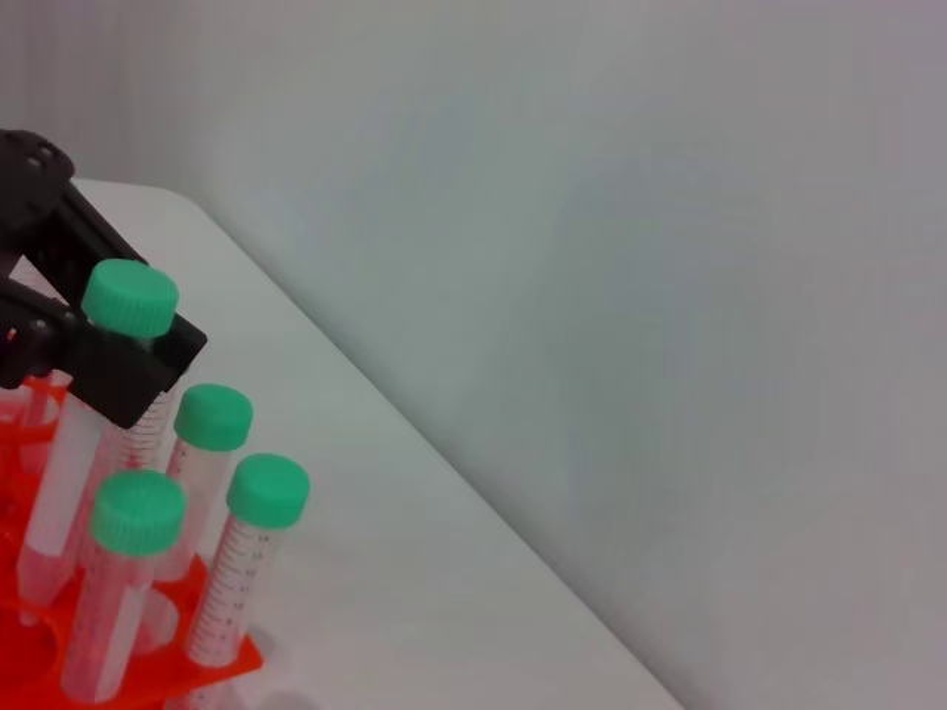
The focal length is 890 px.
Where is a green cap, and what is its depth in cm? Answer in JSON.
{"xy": [268, 494], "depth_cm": 25.6}
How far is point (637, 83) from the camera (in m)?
0.436
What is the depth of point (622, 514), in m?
0.469
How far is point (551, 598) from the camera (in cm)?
47.8
